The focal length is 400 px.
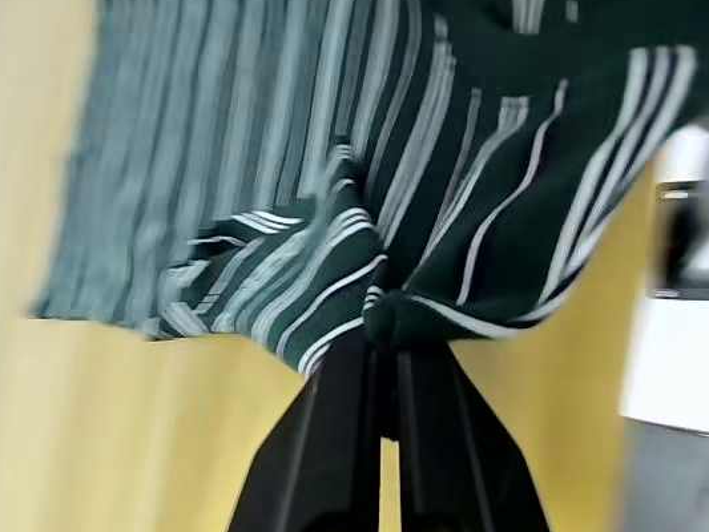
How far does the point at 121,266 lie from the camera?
10.06 inches

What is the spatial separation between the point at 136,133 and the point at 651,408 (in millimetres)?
312

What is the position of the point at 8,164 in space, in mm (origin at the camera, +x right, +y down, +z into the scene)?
(-327, -95, 404)

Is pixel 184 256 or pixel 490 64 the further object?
pixel 184 256

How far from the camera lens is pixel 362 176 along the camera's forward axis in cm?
16.6

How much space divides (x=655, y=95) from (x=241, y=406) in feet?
0.686

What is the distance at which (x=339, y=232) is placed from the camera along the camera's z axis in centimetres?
16.0

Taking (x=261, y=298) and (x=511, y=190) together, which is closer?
(x=511, y=190)

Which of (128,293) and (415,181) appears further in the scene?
(128,293)

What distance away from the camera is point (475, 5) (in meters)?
0.150

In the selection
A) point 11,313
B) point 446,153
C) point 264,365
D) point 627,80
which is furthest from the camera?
point 11,313

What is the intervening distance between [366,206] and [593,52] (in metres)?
0.088

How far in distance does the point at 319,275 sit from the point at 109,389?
19.5 cm

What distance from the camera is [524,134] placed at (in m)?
0.130

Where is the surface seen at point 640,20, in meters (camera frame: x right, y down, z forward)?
(0.084, -0.072, 0.119)

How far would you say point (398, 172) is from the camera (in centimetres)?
15.8

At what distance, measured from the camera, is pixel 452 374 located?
70 mm

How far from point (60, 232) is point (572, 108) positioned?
13.28 inches

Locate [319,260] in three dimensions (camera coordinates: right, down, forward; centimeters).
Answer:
(-1.4, -0.2, 16.5)

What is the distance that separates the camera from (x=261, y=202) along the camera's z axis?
199mm

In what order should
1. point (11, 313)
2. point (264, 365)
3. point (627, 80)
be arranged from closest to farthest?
point (627, 80) < point (264, 365) < point (11, 313)

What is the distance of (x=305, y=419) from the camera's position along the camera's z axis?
0.062 m
